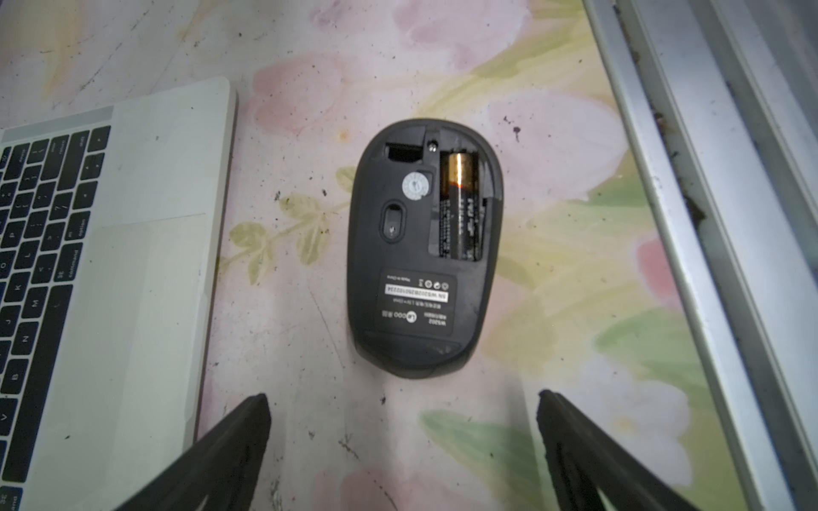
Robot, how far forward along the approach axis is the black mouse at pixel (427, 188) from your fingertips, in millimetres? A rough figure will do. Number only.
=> 45
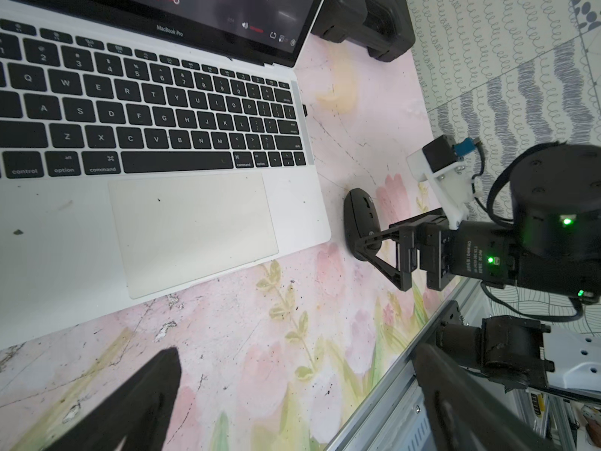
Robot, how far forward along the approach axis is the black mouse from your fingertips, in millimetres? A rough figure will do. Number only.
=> 242
